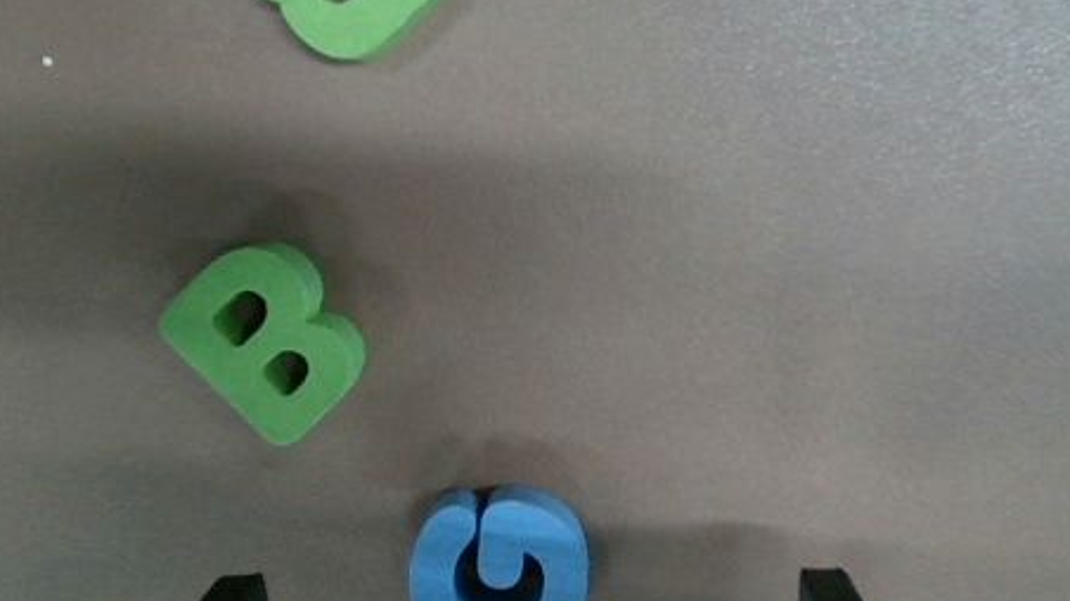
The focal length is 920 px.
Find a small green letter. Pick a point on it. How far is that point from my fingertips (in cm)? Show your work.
Where the fingertips would meet: at (534, 590), depth ≈ 16.4 cm
Small green letter: at (249, 325), depth ≈ 15.8 cm
Forward = object depth - fingertip depth = 15.8 - 16.4 = -0.6 cm
Right of the fingertips ≈ -4.9 cm
Down from the fingertips ≈ -4.8 cm
Total distance = √(forward² + right² + down²) = √((-0.6)² + (-4.9)² + (-4.8)²) = 6.9 cm
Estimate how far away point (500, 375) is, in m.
0.161
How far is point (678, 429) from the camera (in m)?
0.162
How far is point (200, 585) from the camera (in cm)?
16.7
